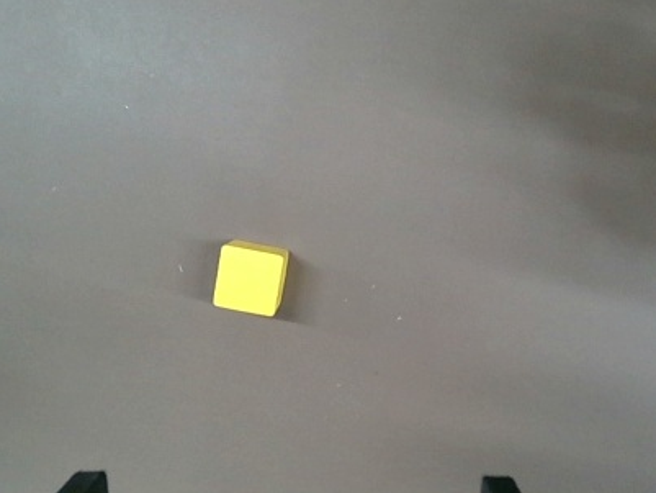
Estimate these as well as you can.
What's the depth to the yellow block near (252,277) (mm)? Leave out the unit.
500
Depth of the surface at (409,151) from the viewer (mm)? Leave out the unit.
530
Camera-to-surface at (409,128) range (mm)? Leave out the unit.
528
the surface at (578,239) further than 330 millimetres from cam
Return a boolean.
true
